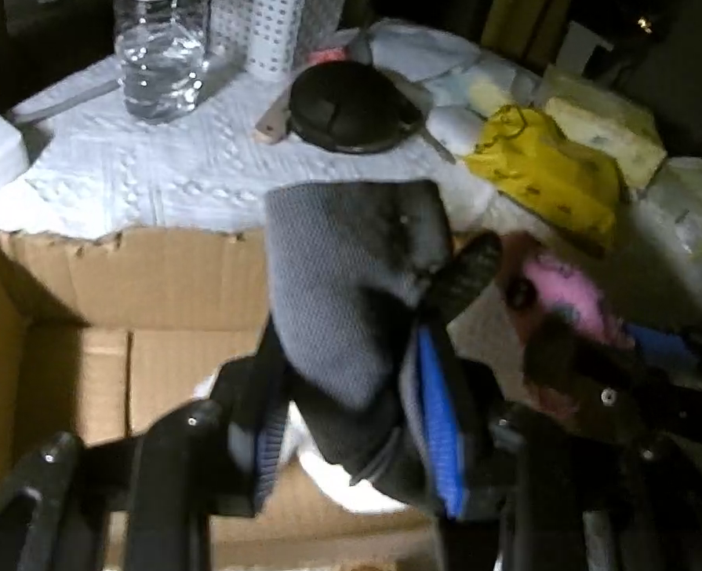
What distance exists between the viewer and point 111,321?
221 millimetres

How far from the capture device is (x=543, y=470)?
0.069m

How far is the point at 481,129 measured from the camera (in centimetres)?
37.7

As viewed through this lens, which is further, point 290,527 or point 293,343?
point 290,527

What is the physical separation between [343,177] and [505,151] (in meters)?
0.120

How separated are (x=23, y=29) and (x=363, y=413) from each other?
1.633ft

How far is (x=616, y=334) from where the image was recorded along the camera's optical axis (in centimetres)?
17.2

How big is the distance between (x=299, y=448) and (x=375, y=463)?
11.4 cm

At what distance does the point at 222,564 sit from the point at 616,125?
41.3cm

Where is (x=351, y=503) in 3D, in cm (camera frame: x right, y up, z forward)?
(0.0, -9.6, 19.7)

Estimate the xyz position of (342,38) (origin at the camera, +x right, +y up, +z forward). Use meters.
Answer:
(-0.008, 0.221, 0.391)

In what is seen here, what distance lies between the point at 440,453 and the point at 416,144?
1.088 ft

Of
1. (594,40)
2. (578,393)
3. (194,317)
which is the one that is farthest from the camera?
(594,40)

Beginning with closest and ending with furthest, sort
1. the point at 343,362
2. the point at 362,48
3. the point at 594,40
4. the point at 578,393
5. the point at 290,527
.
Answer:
the point at 343,362 < the point at 578,393 < the point at 290,527 < the point at 362,48 < the point at 594,40

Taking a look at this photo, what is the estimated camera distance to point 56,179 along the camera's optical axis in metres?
0.272

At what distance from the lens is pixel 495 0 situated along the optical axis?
65.7 cm

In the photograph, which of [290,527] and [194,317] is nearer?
[290,527]

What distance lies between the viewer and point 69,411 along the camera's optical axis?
0.192 m

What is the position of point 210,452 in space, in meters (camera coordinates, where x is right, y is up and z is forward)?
(-0.024, -0.029, 0.077)

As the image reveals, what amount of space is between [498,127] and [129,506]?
0.349 metres

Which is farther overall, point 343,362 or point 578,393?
point 578,393

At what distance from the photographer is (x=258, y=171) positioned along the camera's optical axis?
12.71 inches

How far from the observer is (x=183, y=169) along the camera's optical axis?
1.007 feet
